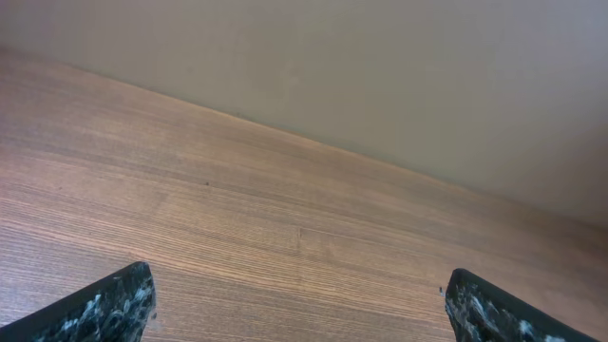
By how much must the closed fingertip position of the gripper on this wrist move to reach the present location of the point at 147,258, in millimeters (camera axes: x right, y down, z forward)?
(-143, 46, 185)

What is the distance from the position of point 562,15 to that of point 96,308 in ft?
2.48

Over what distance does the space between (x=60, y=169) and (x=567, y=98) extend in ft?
2.85

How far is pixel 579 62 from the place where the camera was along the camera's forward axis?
585 mm

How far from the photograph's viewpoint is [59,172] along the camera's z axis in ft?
1.08

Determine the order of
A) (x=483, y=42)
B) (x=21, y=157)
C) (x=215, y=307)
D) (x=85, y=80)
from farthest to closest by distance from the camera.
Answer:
(x=483, y=42), (x=85, y=80), (x=21, y=157), (x=215, y=307)

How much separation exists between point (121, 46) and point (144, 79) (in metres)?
0.07

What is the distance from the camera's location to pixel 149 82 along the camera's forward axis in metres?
0.58

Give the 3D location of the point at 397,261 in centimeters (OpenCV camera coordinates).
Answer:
(12.1, 11.7, 39.9)

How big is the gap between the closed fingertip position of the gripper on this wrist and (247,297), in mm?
210

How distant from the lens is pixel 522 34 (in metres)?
0.56

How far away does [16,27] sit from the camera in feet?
1.71

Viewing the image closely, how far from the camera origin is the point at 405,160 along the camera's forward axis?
2.255 feet

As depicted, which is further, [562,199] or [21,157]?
[562,199]

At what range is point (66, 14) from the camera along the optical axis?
1.689ft

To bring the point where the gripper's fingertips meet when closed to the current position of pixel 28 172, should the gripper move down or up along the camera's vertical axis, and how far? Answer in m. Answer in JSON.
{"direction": "up", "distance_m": 0.033}

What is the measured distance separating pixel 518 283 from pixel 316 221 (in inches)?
12.64

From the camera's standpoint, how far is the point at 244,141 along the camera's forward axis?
1.751 ft

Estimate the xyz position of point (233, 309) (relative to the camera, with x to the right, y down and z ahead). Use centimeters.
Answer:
(-6.2, 12.0, 26.8)

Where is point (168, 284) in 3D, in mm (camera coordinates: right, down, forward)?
(-118, 98, 266)

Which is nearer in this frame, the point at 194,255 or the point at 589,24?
the point at 194,255

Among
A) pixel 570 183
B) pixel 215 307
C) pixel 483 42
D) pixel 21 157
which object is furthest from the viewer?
pixel 570 183

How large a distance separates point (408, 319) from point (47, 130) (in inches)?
18.93

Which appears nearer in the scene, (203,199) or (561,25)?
(203,199)

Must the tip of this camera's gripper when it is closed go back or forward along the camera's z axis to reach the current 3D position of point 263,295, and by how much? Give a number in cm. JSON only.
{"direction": "forward", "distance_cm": 19.4}

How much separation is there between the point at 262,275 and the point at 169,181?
0.17m

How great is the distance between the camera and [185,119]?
527 millimetres
